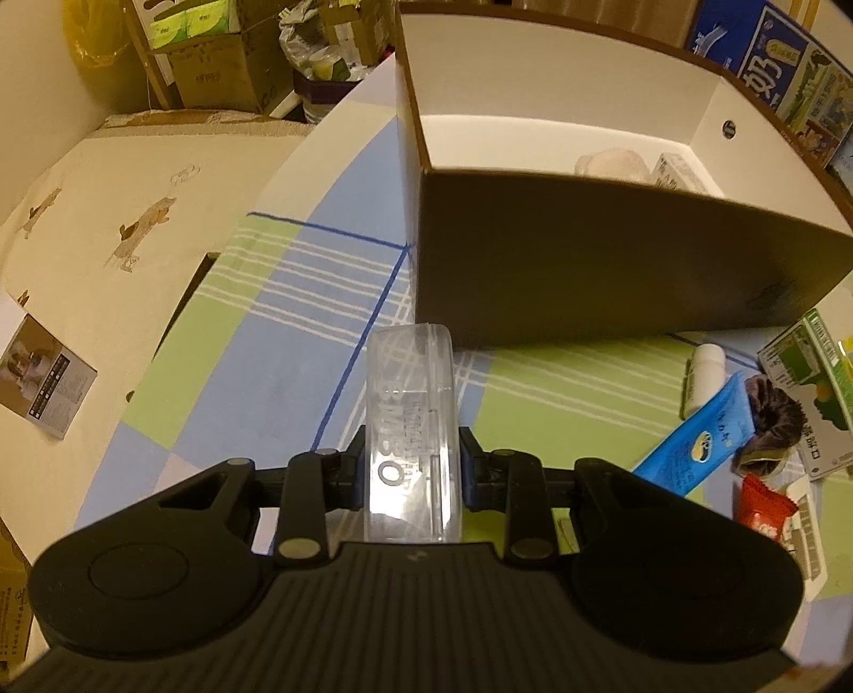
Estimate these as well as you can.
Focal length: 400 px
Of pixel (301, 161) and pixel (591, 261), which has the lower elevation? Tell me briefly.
It's pixel (301, 161).
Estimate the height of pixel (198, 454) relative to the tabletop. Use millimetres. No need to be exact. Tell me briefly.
It's 0 mm up.
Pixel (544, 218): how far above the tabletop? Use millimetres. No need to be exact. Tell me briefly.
It's 102 mm up.
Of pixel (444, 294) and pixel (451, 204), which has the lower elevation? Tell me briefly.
Pixel (444, 294) is lower.
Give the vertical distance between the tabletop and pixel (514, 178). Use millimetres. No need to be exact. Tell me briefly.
Its height is 119 mm.
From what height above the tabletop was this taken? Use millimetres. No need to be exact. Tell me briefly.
The camera is at 194 mm.
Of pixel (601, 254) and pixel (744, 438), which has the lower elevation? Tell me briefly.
It's pixel (744, 438).
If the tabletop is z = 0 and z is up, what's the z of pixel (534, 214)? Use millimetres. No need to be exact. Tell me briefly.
Its height is 103 mm.
